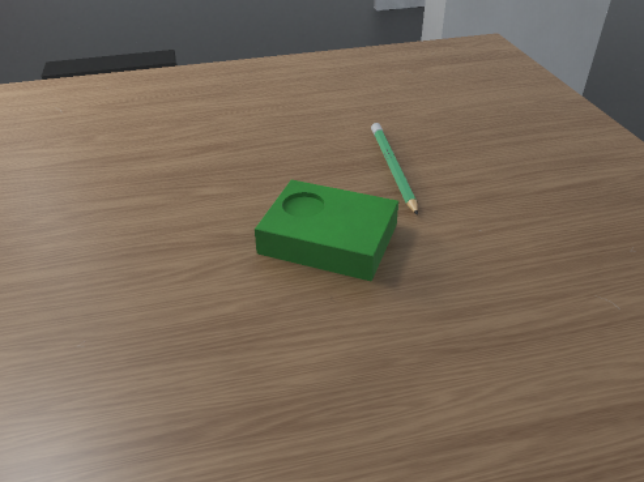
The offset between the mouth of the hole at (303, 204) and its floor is 0.4 centimeters.
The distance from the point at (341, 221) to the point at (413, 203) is 6.8 centimeters.
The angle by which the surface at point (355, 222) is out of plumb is 90°.
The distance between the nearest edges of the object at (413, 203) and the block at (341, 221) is 1.6 centimeters.
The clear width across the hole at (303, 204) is 2.9 centimeters.
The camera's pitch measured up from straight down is 51°.
